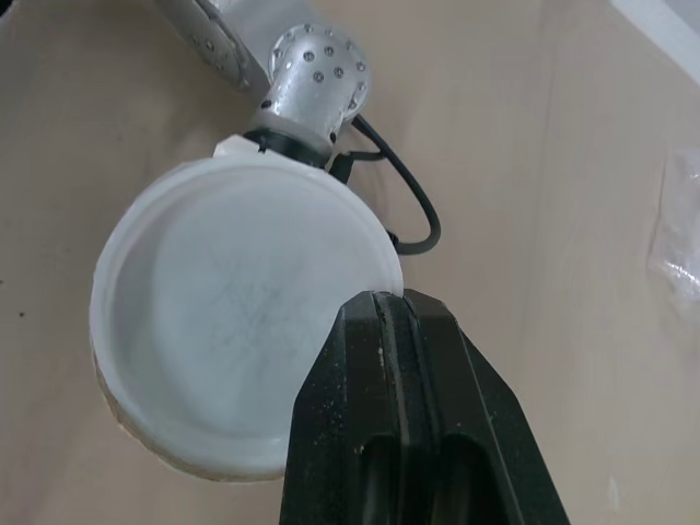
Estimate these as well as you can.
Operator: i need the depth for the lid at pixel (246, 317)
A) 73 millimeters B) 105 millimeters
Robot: B) 105 millimeters
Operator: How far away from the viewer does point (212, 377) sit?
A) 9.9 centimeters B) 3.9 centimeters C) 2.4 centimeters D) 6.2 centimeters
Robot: A) 9.9 centimeters
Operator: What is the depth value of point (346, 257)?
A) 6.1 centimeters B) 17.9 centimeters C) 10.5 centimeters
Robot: C) 10.5 centimeters
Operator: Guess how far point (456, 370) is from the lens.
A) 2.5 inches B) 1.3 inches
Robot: A) 2.5 inches
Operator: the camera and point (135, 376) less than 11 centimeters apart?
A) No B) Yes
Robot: B) Yes
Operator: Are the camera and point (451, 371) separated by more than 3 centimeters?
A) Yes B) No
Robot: A) Yes
